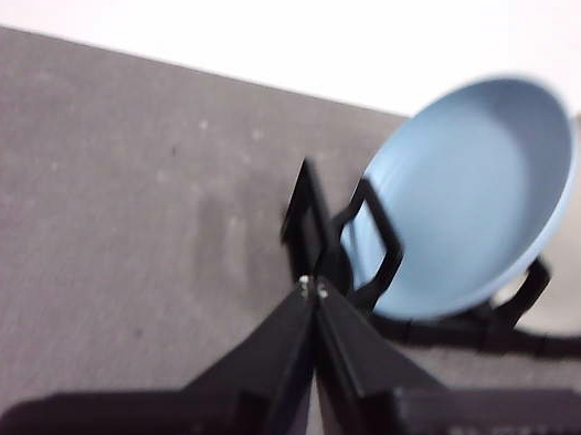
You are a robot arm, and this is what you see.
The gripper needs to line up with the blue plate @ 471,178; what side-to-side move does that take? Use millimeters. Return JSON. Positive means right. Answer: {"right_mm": 123}
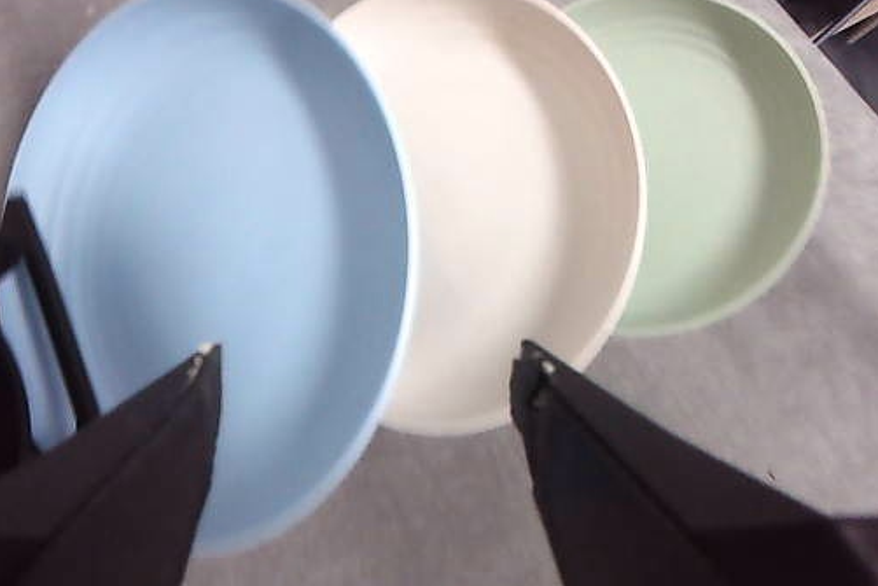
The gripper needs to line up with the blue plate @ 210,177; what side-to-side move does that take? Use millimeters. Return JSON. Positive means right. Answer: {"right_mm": -62}
